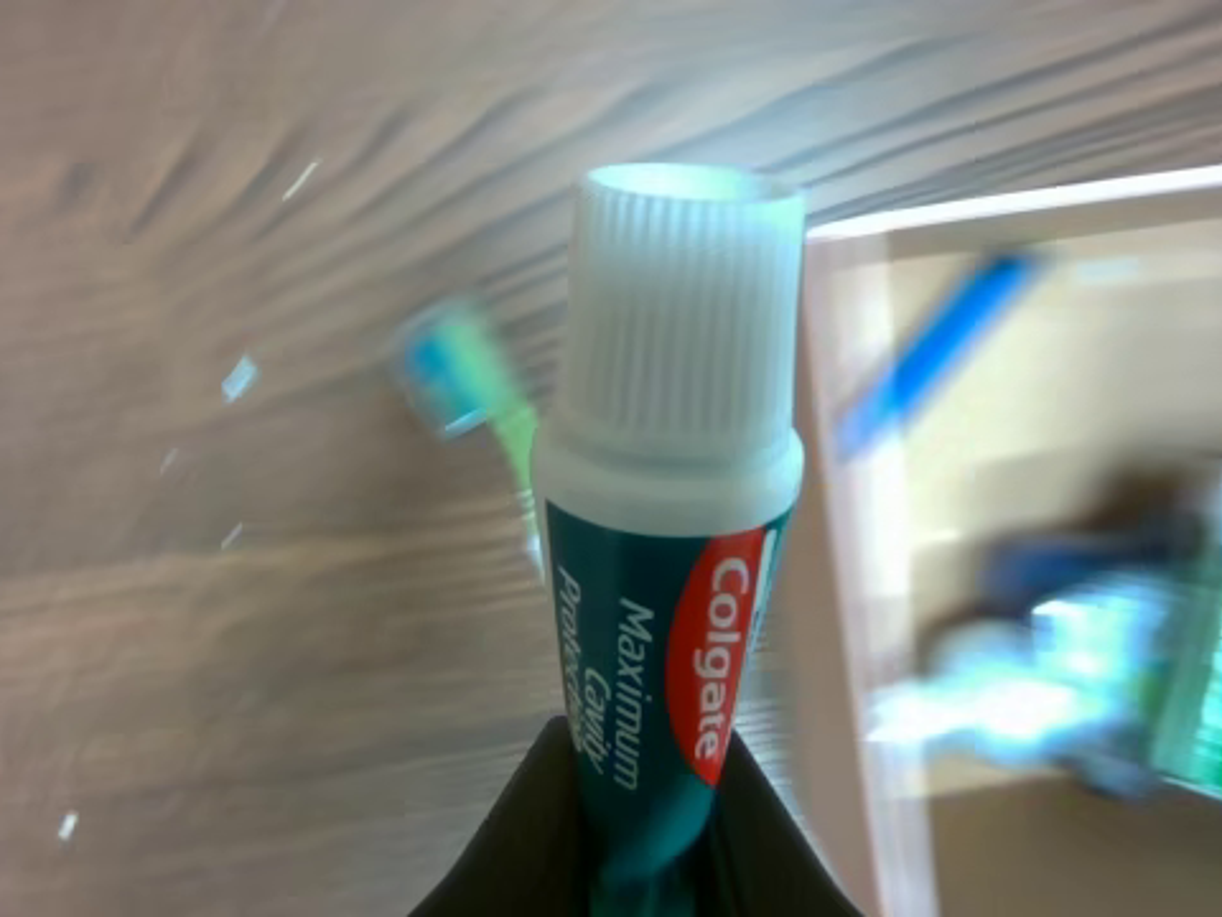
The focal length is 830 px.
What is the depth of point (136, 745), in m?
0.261
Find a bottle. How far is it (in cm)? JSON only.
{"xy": [668, 447], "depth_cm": 5.8}
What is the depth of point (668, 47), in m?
0.246
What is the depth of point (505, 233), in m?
0.249
